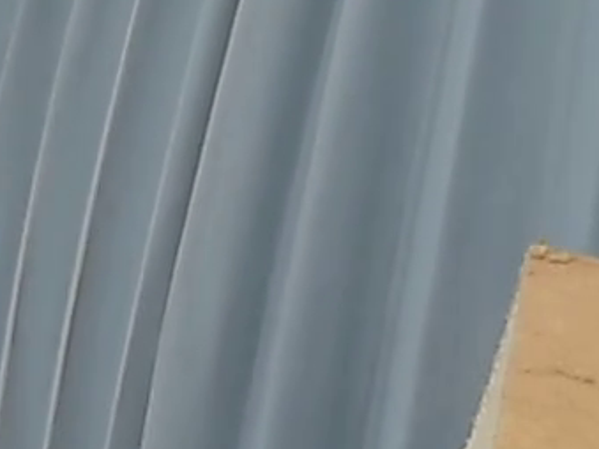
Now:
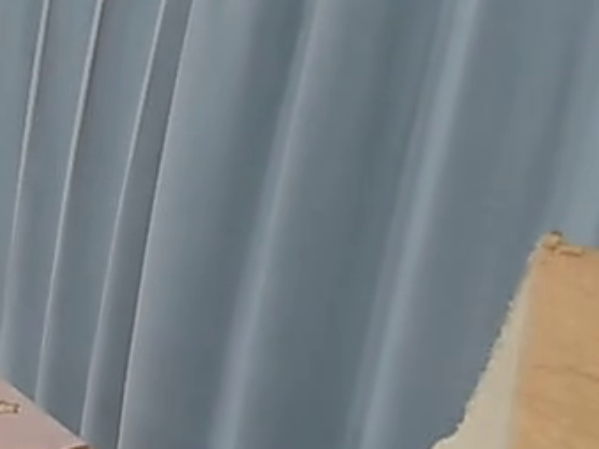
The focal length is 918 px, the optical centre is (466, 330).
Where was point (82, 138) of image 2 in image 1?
[55, 426]
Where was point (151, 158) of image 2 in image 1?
[128, 444]
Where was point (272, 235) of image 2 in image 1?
out of view
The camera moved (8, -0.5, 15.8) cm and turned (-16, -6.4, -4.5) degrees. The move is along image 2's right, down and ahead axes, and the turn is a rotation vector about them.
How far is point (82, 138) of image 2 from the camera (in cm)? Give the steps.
Same point in image 1: (55, 426)
Lens distortion: too large to triangulate
Depth ≈ 135.4 cm
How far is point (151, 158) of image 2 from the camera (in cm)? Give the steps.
Same point in image 1: (128, 444)
Lens distortion: too large to triangulate
Depth ≈ 123.3 cm
